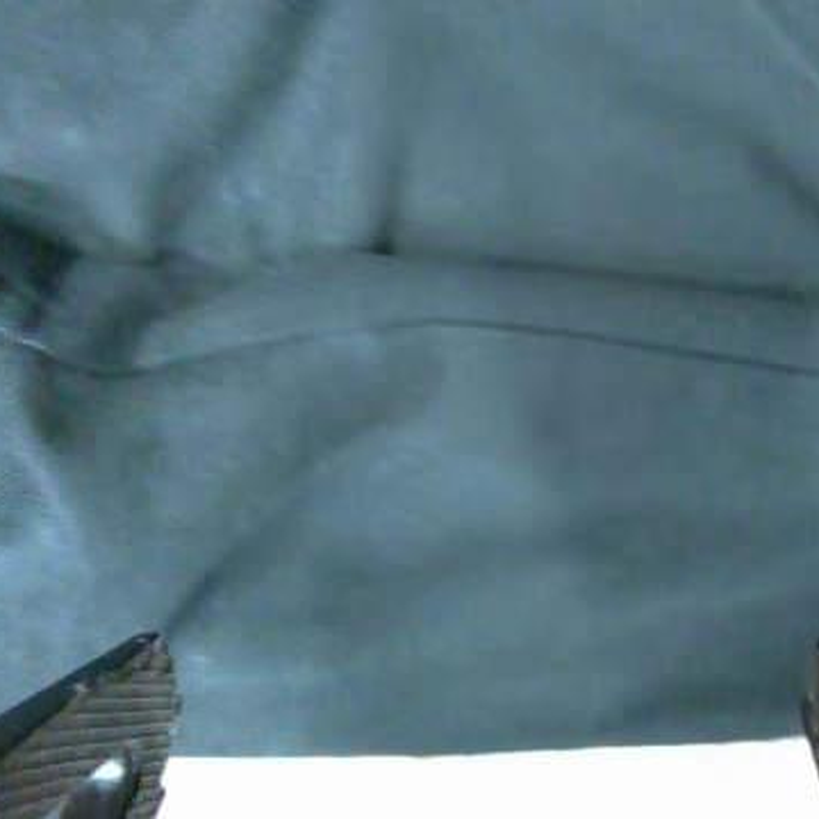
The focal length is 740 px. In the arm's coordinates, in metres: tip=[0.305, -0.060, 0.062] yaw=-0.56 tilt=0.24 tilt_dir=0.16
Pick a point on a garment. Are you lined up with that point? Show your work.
Garment: pixel (619, 340)
Spot straight below the gripper: (432, 459)
Offset right in the picture ≈ 0.042 m
Offset up in the picture ≈ 0.027 m
Picture right, in the arm's axes = (cos(yaw), sin(yaw)) = (cos(-0.56), sin(-0.56)) = (0.847, -0.531)
Picture up, in the arm's axes = (-sin(yaw), cos(yaw)) = (0.531, 0.847)
Move = offset right × picture right + offset up × picture up = 0.042 × (0.847, -0.531) + 0.027 × (0.531, 0.847) = (0.050, 0.001) m
Goal = tip + move = (0.305, -0.060) + (0.050, 0.001) = (0.355, -0.059) m
Distance to move = √(0.050² + 0.001²) = 0.050 m
Lined up (within 0.02 m)? 0.050 ≥ 0.02, so no
